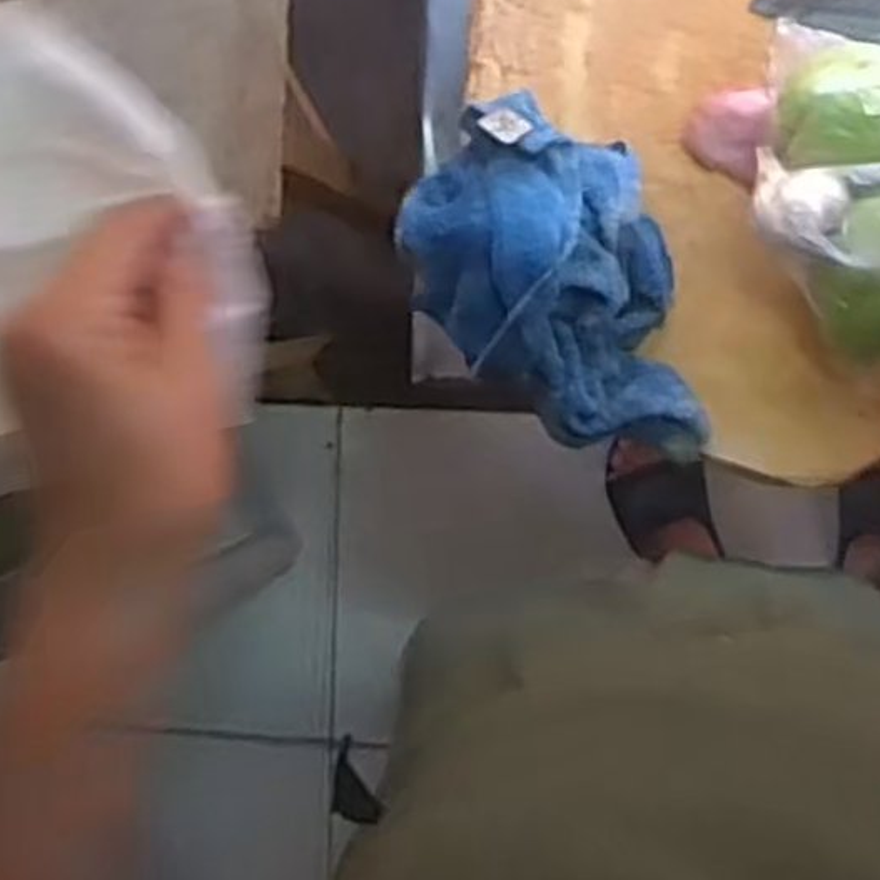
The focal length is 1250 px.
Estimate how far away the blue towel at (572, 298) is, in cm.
62.7
